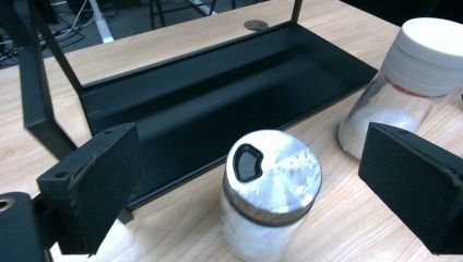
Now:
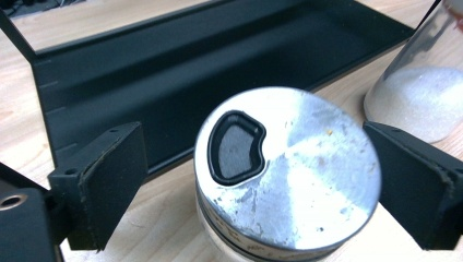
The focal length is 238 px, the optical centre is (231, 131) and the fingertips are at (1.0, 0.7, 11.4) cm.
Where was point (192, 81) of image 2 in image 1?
[206, 111]
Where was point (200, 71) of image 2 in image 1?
[212, 103]
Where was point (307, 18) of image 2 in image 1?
[297, 60]
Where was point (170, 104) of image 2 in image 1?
[190, 129]
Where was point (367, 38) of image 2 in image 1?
[343, 79]
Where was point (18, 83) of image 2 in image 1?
[68, 109]
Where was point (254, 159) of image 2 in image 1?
[256, 170]
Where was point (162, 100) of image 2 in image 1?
[183, 127]
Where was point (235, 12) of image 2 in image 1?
[238, 54]
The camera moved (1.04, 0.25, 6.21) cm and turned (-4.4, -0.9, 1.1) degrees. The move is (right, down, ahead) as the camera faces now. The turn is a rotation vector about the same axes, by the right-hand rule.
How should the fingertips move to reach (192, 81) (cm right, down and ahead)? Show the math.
Match in image 1: (206, 111)
Lens distortion: small
Without the rotation = (206, 111) rotated by (4.4, 0.9, -1.1) degrees = (209, 93)
Parallax in x = 209 - 192 = 17 px
Pixels from centre = 209 - 231 = -22 px
Depth = (focal length * move right - pixels from centre * move ahead) / parallax = (238 * 1.04 - (-22) * 6.21) / 17 = (247.52 - (-136.62)) / 17 = 384.14 / 17 = 22.6 cm
Right of the camera = (x - centre x) * depth / focal length = (192 - 231) * 22.6 / 238 = -3.7 cm
Down from the camera = (y - centre y) * depth / focal length = (81 - 131) * 22.6 / 238 = -4.7 cm
Offset = (right, down, depth) - fingertips = (-3.7, -4.7, 22.6) - (1.0, 0.7, 11.4) = (-4.7, -5.4, 11.2) cm
Would closing now pinch that exact spot? no
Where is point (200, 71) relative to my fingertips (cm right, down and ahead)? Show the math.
Match in image 1: (212, 103)
Lens distortion: small
Without the rotation = (212, 103) rotated by (4.4, 0.9, -1.1) degrees = (215, 85)
Parallax in x = 215 - 200 = 15 px
Pixels from centre = 215 - 231 = -16 px
Depth = (focal length * move right - pixels from centre * move ahead) / parallax = (238 * 1.04 - (-16) * 6.21) / 15 = (247.52 - (-99.36)) / 15 = 346.88 / 15 = 23.1 cm
Right of the camera = (x - centre x) * depth / focal length = (200 - 231) * 23.1 / 238 = -3.0 cm
Down from the camera = (y - centre y) * depth / focal length = (71 - 131) * 23.1 / 238 = -5.8 cm
Offset = (right, down, depth) - fingertips = (-3.0, -5.8, 23.1) - (1.0, 0.7, 11.4) = (-4.0, -6.5, 11.7) cm
Would closing now pinch that exact spot? no
